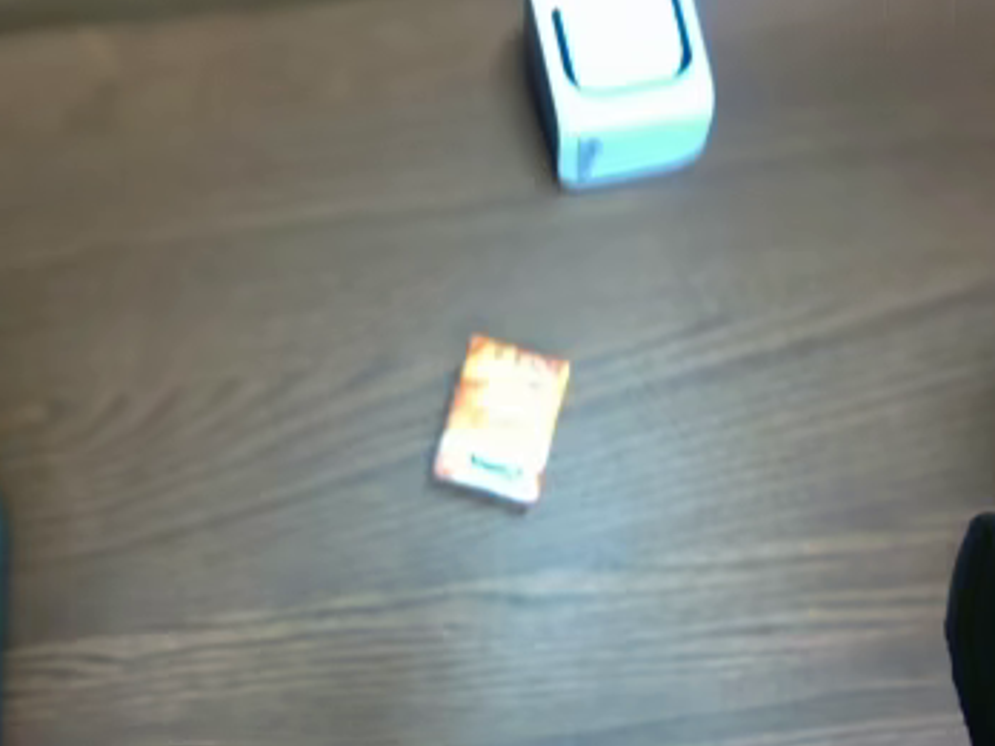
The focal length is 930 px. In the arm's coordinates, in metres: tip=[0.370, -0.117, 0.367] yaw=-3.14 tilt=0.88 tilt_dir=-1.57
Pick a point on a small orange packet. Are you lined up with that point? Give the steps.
Small orange packet: at (516, 378)
Going straight down, the gripper lands at: (439, 638)
Offset right in the image ≈ 0.037 m
Offset up in the image ≈ 0.122 m
Image right, in the arm's axes = (cos(yaw), sin(yaw)) = (cos(-3.14), sin(-3.14)) = (-1.000, -0.002)
Image up, in the arm's axes = (-sin(yaw), cos(yaw)) = (0.002, -1.000)
Move = offset right · image right + offset up · image up = 0.037 · (-1.000, -0.002) + 0.122 · (0.002, -1.000) = (-0.037, -0.122) m
Goal = tip + move = (0.370, -0.117) + (-0.037, -0.122) = (0.333, -0.239) m
Distance to move = √((-0.037)² + (-0.122)²) = 0.127 m
Lined up (within 0.02 m)? 0.127 ≥ 0.02, so no
